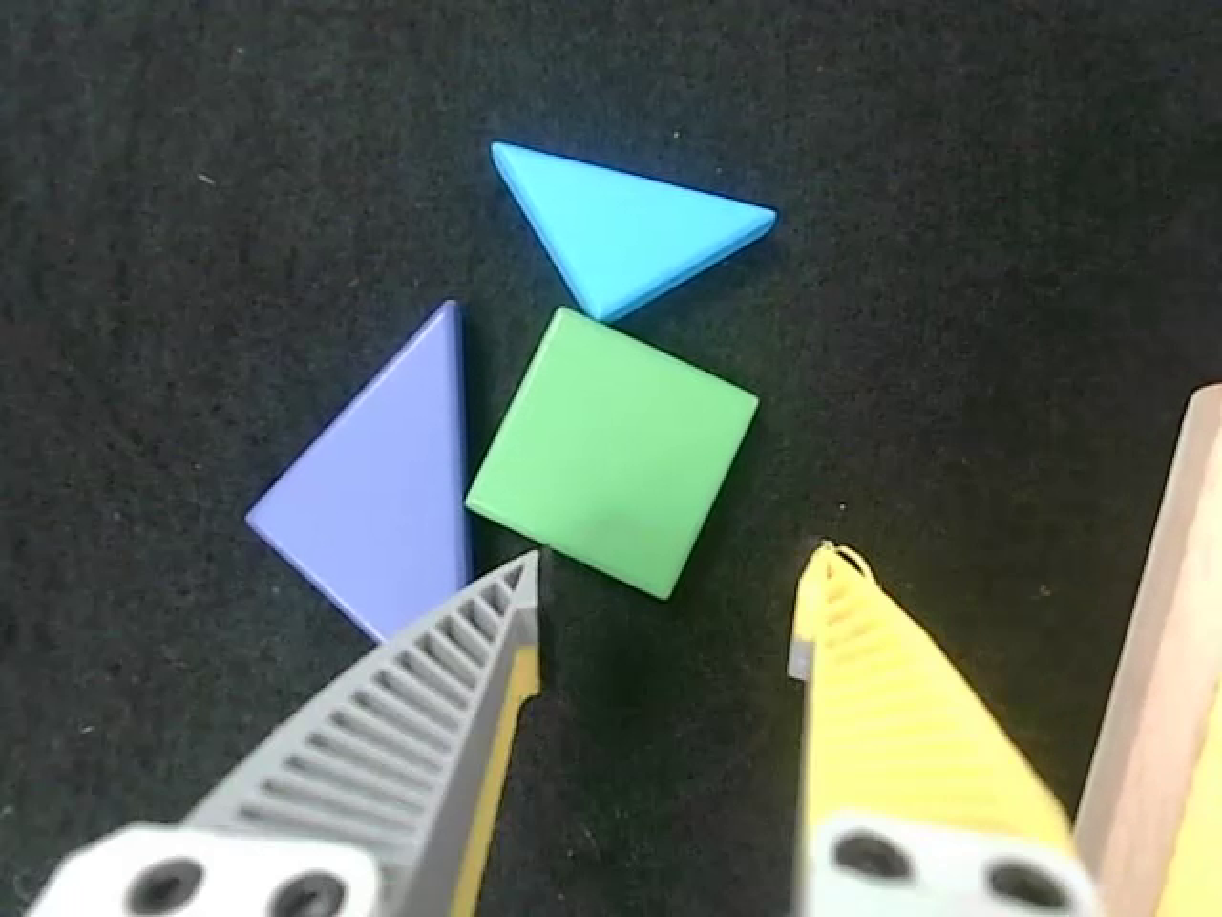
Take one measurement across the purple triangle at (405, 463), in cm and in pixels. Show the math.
Real size: about 2.6 cm
Endpoints: (344, 406), (467, 522)
Size in pixels = sqrt((467 - 344)^2 + (522 - 406)^2) = 169 px
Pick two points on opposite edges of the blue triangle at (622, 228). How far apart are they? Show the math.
Real size: about 2.3 cm
Endpoints: (600, 319), (635, 176)
Size in pixels = sqrt((635 - 600)^2 + (319 - 176)^2) = 147 px
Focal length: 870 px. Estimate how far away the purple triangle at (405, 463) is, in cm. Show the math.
Distance from the camera = focal length * real size / size in pixels = 870 * 2.6 / 169 = 13.4 cm
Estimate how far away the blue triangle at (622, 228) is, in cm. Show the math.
Distance from the camera = focal length * real size / size in pixels = 870 * 2.3 / 147 = 13.6 cm
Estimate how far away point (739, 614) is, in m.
0.14
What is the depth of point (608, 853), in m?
0.14
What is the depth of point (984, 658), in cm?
13.8
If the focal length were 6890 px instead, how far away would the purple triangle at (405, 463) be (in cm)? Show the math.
Distance from the camera = focal length * real size / size in pixels = 6890 * 2.6 / 169 = 106.0 cm
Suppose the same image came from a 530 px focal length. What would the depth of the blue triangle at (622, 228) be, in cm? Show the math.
Distance from the camera = focal length * real size / size in pixels = 530 * 2.3 / 147 = 8.3 cm
